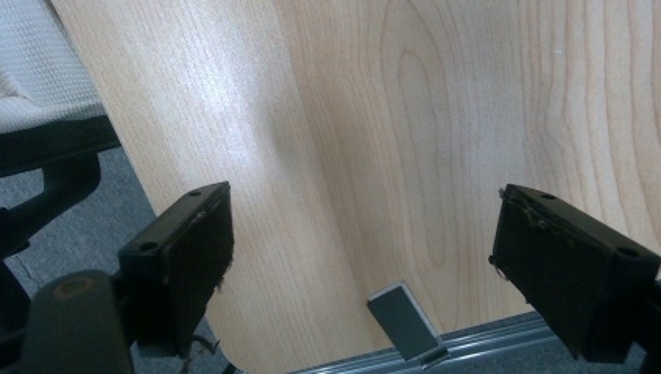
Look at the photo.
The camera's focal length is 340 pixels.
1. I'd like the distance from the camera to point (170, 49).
13.3 cm
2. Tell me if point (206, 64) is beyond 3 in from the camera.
yes
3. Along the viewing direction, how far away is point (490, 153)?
15.3 cm
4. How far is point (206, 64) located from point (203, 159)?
4.0 cm
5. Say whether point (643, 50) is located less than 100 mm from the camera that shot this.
no
